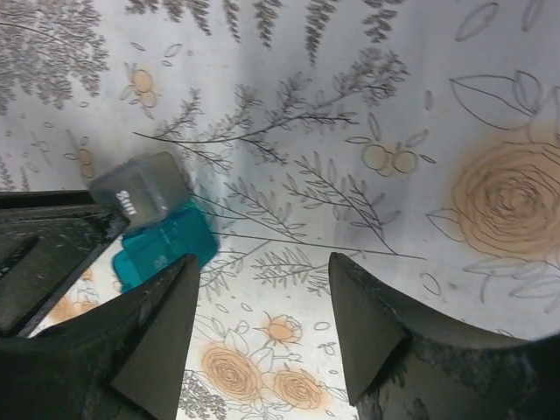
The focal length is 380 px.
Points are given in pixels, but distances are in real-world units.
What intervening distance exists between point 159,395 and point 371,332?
0.06 m

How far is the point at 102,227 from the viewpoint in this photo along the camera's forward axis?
156mm

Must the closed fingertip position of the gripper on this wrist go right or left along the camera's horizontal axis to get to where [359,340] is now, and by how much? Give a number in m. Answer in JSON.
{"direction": "right", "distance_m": 0.028}

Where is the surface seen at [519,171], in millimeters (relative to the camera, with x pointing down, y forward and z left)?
(-12, 122, -76)

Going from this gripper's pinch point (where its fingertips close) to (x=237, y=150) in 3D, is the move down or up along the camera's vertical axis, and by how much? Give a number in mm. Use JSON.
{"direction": "up", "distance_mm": 45}

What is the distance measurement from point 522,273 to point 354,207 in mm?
62

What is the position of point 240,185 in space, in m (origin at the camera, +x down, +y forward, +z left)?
(-0.011, 0.165, 0.018)

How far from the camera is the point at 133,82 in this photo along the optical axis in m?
0.17

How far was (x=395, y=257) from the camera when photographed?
150 millimetres

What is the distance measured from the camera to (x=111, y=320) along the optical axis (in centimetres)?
7.9

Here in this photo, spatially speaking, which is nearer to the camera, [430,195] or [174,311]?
[174,311]

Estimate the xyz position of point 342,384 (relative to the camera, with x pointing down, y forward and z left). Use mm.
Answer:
(86, 186, -31)

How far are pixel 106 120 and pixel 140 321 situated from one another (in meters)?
0.13

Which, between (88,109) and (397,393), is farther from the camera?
(88,109)

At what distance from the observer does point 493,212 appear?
12.9 cm

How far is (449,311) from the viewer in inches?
5.88

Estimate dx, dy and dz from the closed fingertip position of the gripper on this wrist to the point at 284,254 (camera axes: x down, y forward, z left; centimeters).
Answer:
(0.0, 2.1, -0.9)

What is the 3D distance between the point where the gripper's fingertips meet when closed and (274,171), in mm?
37

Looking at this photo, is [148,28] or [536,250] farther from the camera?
[148,28]

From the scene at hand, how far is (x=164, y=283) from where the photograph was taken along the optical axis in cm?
10.7

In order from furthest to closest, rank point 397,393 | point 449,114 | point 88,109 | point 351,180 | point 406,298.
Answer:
point 88,109 → point 351,180 → point 449,114 → point 406,298 → point 397,393

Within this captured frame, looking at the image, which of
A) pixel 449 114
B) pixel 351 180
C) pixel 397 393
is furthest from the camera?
pixel 351 180

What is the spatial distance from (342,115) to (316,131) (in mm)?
12

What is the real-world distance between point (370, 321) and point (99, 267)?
0.634 feet

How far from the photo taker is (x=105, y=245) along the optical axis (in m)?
0.16

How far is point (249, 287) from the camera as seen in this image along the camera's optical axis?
0.610ft
